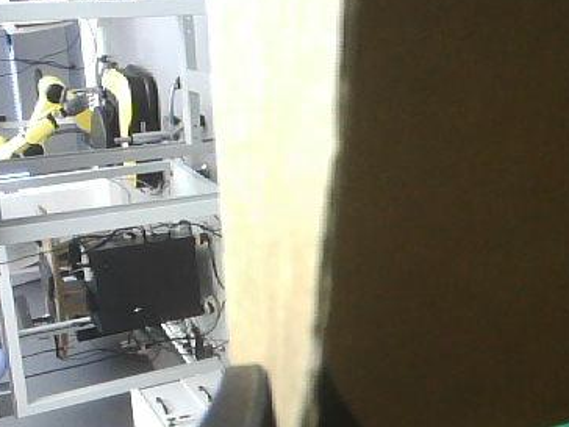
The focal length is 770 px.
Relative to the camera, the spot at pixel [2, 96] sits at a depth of 398 cm.
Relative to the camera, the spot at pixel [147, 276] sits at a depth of 282 cm.
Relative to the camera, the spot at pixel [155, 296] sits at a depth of 285 cm.
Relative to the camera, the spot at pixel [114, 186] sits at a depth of 301 cm.
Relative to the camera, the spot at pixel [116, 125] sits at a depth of 386 cm.
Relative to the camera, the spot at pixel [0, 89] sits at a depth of 397 cm.
